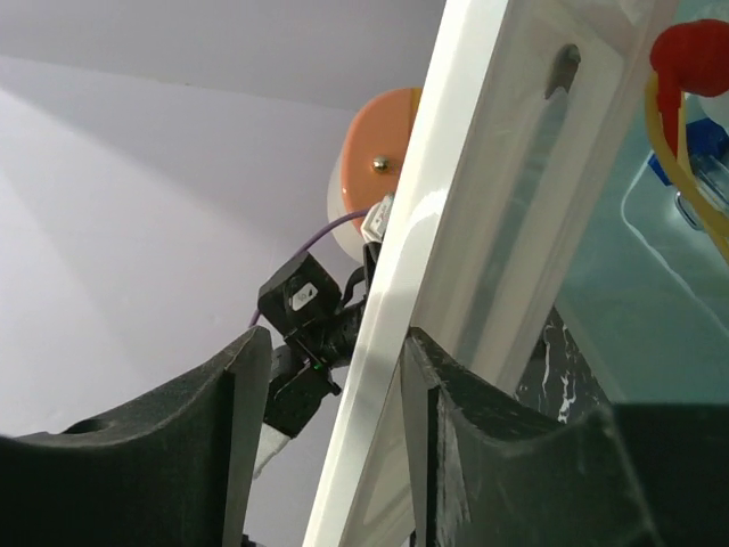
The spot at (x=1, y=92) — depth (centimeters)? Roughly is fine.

Its depth is about 85 centimeters.

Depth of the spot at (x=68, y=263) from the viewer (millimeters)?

About 855 millimeters from the camera.

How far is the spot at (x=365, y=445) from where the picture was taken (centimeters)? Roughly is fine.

Estimated at 17 centimeters.

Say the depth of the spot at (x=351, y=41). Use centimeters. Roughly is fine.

75 centimeters from the camera.

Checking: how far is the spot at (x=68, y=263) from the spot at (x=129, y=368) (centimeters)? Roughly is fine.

About 21 centimeters apart.

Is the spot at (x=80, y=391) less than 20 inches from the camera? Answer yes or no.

no

